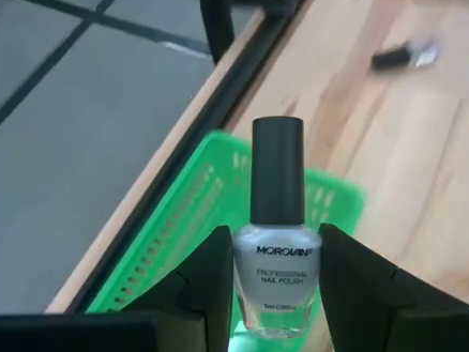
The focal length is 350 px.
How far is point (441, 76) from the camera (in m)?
0.30
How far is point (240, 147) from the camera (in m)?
0.24
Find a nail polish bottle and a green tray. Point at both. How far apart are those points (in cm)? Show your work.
Nail polish bottle: at (277, 245), depth ≈ 8.8 cm
Green tray: at (206, 201), depth ≈ 25.1 cm
Difference across the image ≈ 3.7 cm
Depth difference = 25.1 − 8.8 = 16.3 cm
Total distance = √(difference across the image² + depth difference²) = √(3.7² + 16.3²) = 16.7 cm
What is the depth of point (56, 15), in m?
1.89
